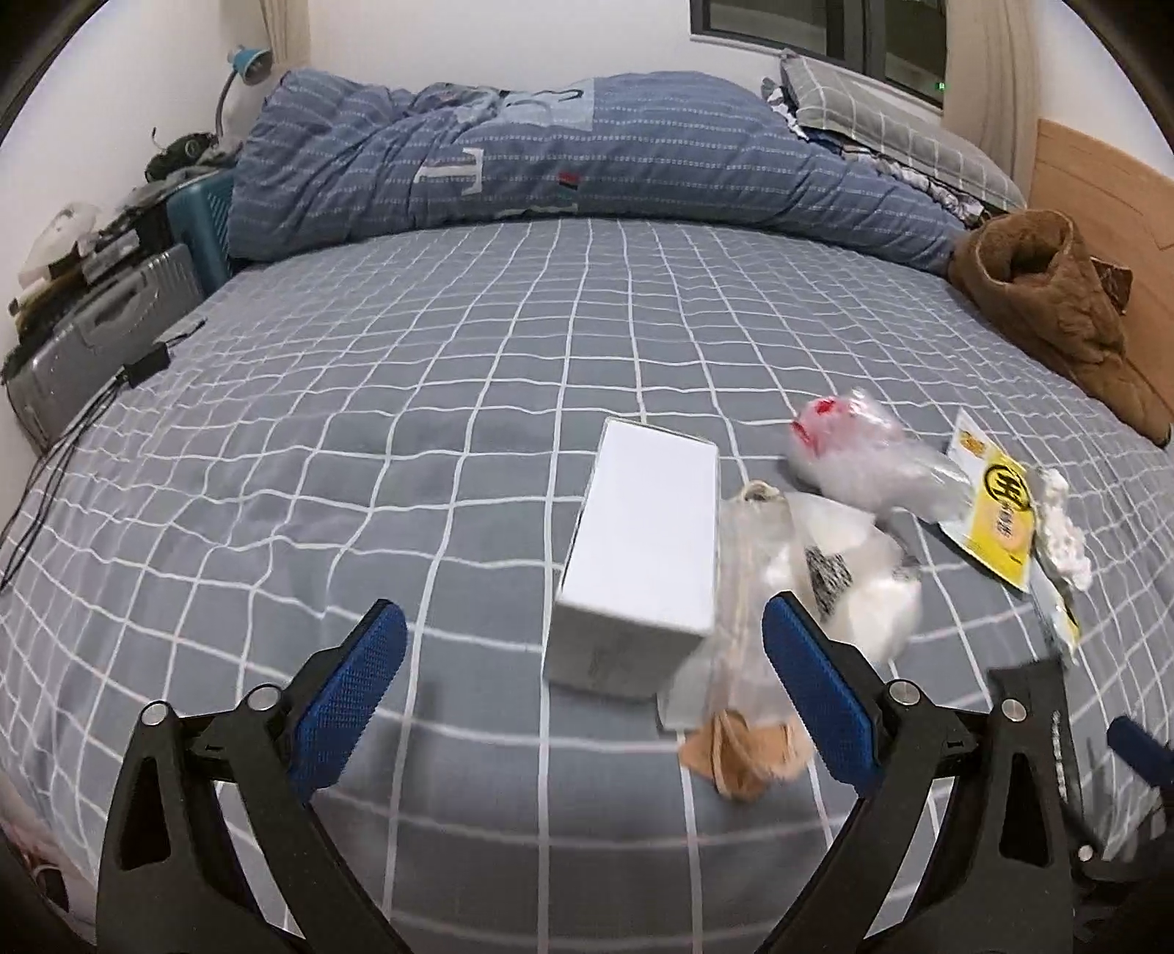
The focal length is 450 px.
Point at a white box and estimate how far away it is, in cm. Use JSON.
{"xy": [633, 601], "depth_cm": 10.6}
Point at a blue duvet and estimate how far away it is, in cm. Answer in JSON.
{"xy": [340, 160], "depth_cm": 56.6}
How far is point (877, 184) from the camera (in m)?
0.57
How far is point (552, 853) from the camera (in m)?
0.10
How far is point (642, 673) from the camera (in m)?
0.13
